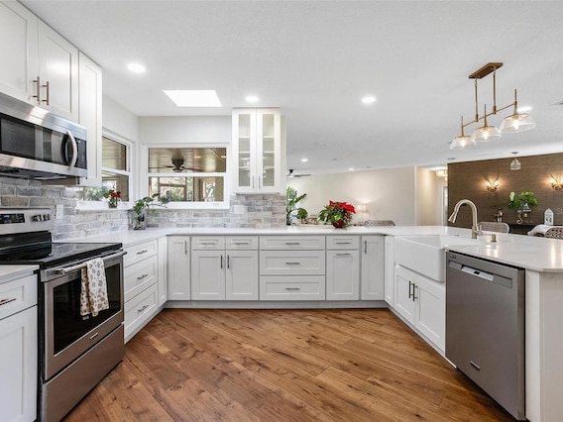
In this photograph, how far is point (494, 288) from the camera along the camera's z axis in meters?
1.64

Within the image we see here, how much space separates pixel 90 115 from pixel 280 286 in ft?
7.85

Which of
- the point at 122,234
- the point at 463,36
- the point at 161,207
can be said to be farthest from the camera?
the point at 161,207

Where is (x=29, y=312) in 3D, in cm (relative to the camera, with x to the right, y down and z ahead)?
(-121, 49, 135)

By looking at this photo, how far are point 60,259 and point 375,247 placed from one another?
9.27 ft

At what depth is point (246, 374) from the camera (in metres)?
1.97

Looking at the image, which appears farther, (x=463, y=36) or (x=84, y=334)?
(x=463, y=36)

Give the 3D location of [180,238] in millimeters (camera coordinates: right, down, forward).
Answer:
(-1116, 301, 3149)

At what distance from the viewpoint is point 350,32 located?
6.44ft

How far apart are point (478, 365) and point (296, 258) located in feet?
5.90

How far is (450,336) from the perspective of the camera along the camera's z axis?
79.9 inches

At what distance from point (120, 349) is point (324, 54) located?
2710 millimetres

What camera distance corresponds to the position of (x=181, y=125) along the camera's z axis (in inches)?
148

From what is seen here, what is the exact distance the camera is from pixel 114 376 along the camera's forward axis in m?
1.93

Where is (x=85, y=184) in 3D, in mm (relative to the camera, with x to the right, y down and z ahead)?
(-1554, -209, 2237)

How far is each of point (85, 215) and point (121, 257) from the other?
0.96 meters

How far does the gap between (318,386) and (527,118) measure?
104 inches

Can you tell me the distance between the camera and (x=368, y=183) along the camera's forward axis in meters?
10.3

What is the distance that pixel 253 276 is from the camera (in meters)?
3.16

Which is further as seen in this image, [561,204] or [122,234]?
[561,204]

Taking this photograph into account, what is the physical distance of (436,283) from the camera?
2.21 m

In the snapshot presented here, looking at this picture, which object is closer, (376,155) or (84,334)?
(84,334)

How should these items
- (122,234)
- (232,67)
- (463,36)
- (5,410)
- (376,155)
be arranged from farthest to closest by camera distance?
(376,155) → (122,234) → (232,67) → (463,36) → (5,410)
